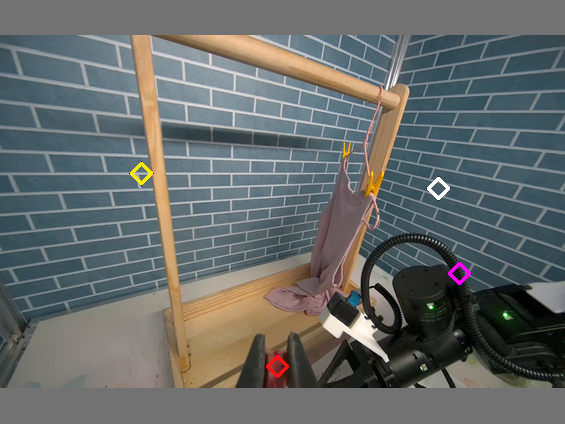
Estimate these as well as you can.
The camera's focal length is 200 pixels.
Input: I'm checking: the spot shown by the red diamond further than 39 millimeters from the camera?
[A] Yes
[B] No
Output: A
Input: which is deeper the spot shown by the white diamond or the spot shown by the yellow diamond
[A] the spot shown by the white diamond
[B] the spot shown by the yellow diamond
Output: A
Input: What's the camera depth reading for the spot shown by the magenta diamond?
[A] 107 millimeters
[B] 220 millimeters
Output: B
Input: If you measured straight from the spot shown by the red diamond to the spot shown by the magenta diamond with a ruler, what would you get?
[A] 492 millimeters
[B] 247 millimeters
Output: B
